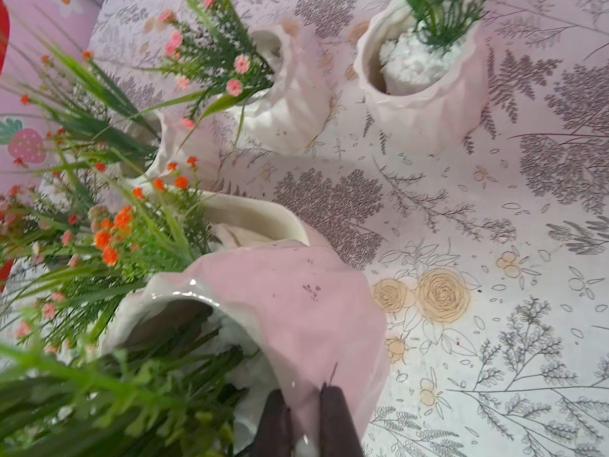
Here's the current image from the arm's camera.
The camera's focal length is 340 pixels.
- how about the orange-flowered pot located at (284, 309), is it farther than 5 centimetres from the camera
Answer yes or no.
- Yes.
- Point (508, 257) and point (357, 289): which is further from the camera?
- Point (508, 257).
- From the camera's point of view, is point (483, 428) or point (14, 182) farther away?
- Point (14, 182).
